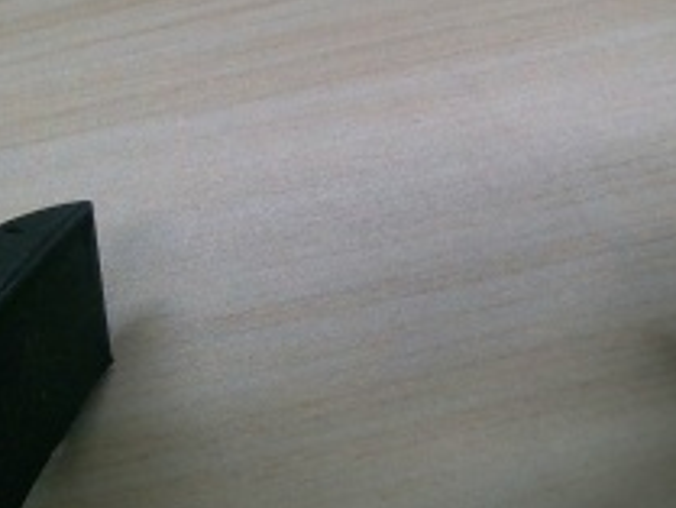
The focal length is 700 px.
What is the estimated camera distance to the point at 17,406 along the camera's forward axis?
0.275 ft

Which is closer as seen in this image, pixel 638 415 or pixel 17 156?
pixel 638 415

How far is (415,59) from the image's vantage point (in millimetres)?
172

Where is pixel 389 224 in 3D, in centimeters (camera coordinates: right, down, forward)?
(1.1, -0.7, 15.4)

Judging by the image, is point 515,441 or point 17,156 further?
point 17,156

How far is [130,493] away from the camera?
4.45 inches

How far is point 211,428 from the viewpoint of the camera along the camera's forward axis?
13.6 cm

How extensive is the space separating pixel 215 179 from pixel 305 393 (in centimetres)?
5.3

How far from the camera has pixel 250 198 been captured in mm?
158

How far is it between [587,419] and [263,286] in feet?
0.23

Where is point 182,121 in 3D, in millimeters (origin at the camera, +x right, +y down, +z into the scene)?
(-37, -32, 167)

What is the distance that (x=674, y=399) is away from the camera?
12.9 cm

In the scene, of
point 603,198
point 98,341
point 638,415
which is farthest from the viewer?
point 603,198

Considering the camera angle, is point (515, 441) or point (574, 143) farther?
point (574, 143)

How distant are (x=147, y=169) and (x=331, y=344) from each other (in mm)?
60

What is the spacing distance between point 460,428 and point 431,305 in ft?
0.08

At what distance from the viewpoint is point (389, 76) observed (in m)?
0.17

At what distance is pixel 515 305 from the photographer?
0.15m

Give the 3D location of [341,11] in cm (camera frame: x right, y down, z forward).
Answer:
(0.1, -6.3, 17.9)

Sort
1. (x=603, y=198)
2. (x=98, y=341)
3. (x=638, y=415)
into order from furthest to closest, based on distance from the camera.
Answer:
(x=603, y=198)
(x=638, y=415)
(x=98, y=341)

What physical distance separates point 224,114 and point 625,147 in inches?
3.74

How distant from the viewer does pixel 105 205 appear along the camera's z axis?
0.518 ft
